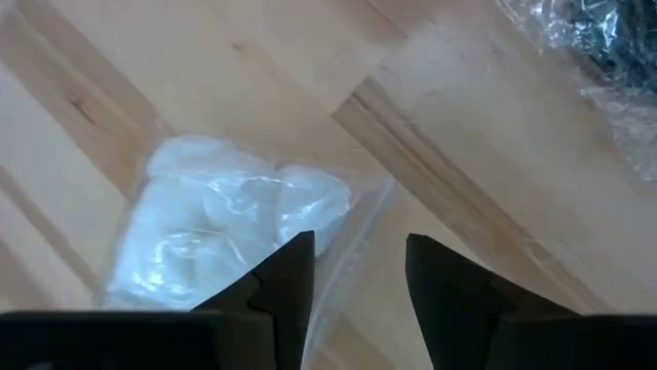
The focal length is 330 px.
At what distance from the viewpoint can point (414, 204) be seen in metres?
0.129

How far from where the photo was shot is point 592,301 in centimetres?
11.9

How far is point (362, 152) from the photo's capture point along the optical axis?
0.432 ft

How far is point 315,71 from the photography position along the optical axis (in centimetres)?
13.4

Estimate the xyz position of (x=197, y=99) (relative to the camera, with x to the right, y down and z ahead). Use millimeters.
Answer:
(-57, -38, 143)

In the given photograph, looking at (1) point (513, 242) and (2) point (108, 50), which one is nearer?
(1) point (513, 242)

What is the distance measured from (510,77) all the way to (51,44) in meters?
0.203

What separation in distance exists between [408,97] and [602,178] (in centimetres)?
7.5

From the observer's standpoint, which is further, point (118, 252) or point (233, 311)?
point (118, 252)

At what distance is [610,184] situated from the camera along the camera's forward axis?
117 millimetres

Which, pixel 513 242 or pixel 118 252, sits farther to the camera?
pixel 118 252

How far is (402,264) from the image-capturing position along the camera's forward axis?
13.0cm

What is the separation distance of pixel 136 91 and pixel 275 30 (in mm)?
69

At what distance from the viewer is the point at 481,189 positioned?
0.124m

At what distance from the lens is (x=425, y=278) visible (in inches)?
3.43

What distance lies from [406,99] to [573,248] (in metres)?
0.082

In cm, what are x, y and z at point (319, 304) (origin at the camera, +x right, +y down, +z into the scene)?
(-0.4, 4.8, 13.5)

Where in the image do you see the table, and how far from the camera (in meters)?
(462, 154), 0.125 meters
